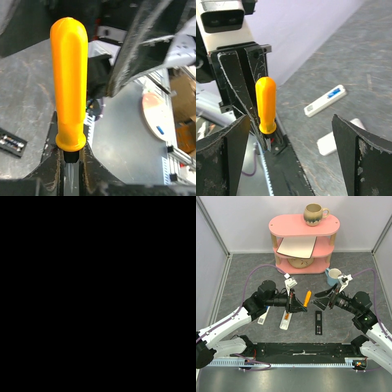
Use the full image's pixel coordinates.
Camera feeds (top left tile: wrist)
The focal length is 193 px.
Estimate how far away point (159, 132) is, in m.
0.741
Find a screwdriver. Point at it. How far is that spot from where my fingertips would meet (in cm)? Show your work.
Where the fingertips would meet: at (72, 143), depth ≈ 14.9 cm
Screwdriver: at (69, 83), depth ≈ 9.0 cm
Forward = object depth - fingertip depth = 9.0 - 14.9 = -5.9 cm
Right of the fingertips ≈ -0.1 cm
Down from the fingertips ≈ -3.6 cm
Total distance = √(forward² + right² + down²) = √((-5.9)² + (-0.1)² + (-3.6)²) = 6.9 cm
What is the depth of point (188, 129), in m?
2.207
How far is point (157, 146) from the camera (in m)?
0.718
